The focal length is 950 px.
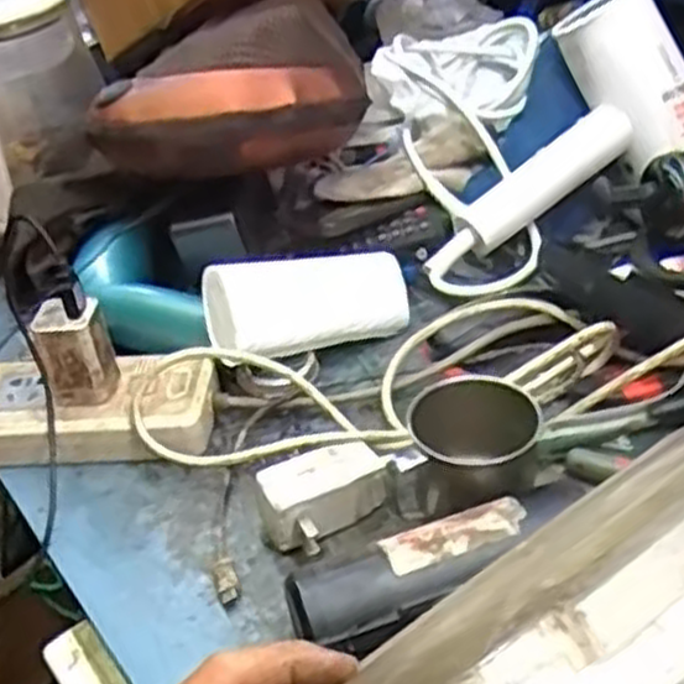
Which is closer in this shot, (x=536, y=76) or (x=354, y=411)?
(x=354, y=411)

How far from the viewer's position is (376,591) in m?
0.433

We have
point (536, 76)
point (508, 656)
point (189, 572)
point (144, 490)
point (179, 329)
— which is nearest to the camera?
point (508, 656)

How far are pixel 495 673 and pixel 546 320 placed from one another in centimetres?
41.7

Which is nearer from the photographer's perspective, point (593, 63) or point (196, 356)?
point (196, 356)

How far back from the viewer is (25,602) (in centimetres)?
64.6

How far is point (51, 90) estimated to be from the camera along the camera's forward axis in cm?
92.3

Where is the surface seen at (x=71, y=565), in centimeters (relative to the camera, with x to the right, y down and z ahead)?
(-14.9, 12.3, 52.9)

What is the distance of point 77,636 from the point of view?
20.25 inches

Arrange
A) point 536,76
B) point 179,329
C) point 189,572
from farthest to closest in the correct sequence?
point 536,76
point 179,329
point 189,572

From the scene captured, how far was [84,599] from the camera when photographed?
506 millimetres

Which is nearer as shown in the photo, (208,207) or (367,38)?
(208,207)

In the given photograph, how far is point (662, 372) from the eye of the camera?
0.559m

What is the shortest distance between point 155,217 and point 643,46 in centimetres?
36.4

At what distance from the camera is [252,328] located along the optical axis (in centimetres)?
59.8

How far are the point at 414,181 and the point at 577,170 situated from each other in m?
0.121

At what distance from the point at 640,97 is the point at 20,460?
48.4cm

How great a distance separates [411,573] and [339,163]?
1.468ft

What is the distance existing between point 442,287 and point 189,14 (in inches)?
12.68

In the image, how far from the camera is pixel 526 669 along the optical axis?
0.227 m

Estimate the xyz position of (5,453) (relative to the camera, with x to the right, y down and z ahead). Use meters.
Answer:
(-0.206, 0.068, 0.591)

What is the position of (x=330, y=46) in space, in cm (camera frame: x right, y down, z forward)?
(-0.7, -19.4, 62.8)

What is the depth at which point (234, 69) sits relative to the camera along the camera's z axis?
61.4 cm
